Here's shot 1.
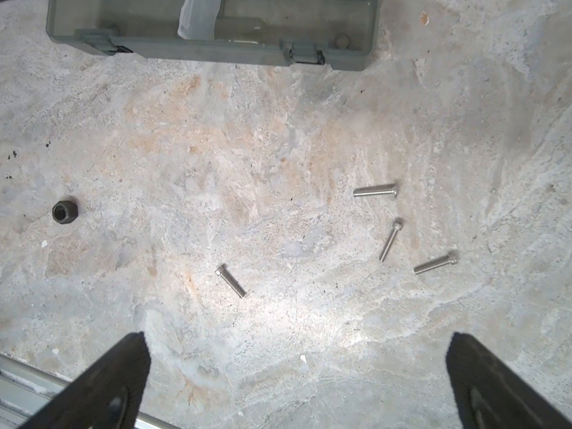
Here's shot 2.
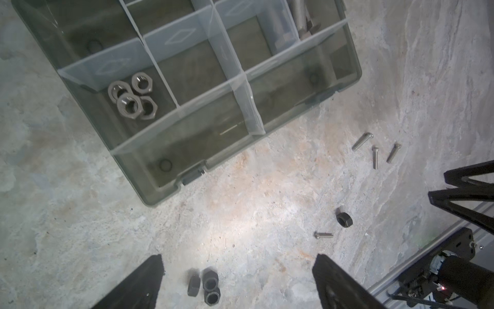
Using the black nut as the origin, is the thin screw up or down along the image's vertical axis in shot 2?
Up.
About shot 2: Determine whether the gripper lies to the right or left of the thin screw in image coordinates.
Left.
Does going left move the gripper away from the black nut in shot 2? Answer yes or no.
Yes.
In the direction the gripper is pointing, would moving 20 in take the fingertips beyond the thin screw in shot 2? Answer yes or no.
Yes.
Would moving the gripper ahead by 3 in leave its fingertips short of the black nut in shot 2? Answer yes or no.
Yes.
